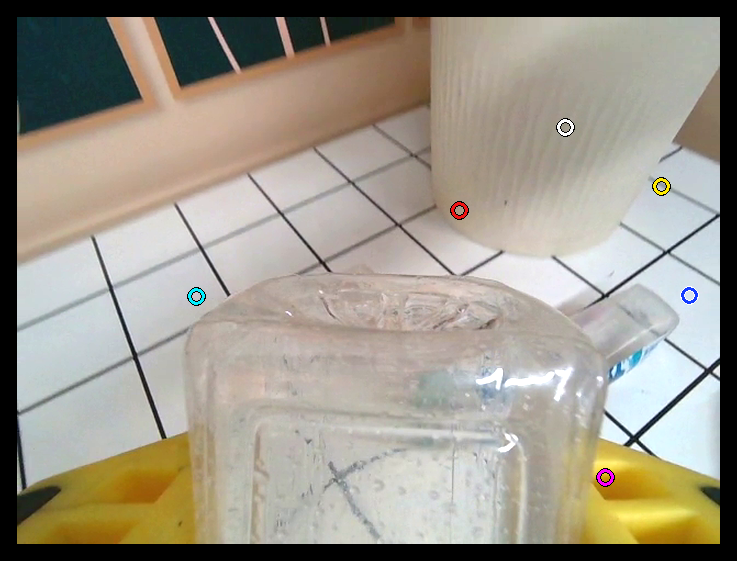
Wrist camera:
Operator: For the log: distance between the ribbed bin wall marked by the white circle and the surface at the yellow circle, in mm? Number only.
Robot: 275
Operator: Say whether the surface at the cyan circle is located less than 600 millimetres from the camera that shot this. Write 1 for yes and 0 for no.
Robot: 1
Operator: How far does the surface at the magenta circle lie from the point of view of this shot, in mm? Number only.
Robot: 71
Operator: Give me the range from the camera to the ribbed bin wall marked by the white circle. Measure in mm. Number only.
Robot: 332
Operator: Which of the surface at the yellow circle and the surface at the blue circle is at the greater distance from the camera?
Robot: surface at the yellow circle
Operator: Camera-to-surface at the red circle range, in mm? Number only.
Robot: 457
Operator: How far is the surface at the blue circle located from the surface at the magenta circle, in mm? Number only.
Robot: 434
